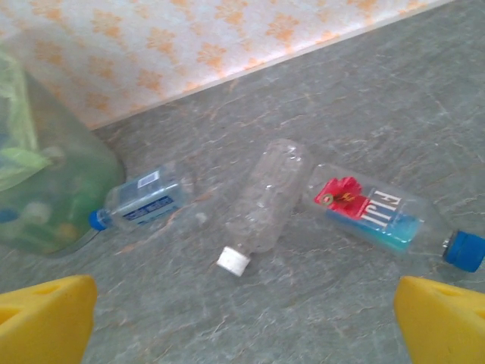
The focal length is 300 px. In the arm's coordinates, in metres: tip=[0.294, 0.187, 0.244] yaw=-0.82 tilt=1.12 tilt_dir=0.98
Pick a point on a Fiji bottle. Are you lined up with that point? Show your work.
Fiji bottle: pixel (375, 214)
Spot straight below the gripper: (351, 353)
Gap right in the image ≈ 0.049 m
Gap up in the image ≈ 0.104 m
Image right, in the arm's axes = (cos(yaw), sin(yaw)) = (cos(-0.82), sin(-0.82)) = (0.682, -0.731)
Image up, in the arm's axes = (-sin(yaw), cos(yaw)) = (0.731, 0.682)
Move = gap right × image right + gap up × image up = 0.049 × (0.682, -0.731) + 0.104 × (0.731, 0.682) = (0.109, 0.035) m
New position = tip + move = (0.294, 0.187) + (0.109, 0.035) = (0.403, 0.222) m
Length of the move = √(0.109² + 0.035²) = 0.114 m
Lined up (within 0.02 m)? 0.114 ≥ 0.02, so no
